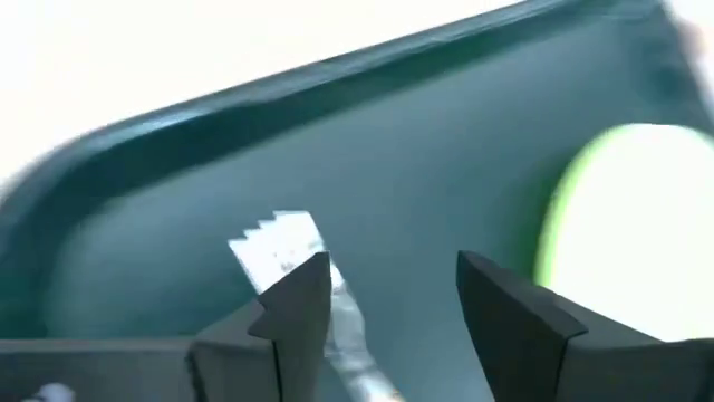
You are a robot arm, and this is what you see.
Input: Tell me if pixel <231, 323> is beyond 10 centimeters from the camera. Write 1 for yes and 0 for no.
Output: 0
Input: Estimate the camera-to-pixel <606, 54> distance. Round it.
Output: 27 centimeters
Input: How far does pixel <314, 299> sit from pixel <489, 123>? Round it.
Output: 17 centimeters
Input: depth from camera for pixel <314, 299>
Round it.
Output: 8 centimeters
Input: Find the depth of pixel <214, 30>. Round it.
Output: 16 centimeters
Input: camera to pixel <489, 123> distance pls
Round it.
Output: 21 centimeters
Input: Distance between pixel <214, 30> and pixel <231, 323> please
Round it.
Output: 14 centimeters
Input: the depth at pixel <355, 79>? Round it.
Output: 17 centimeters
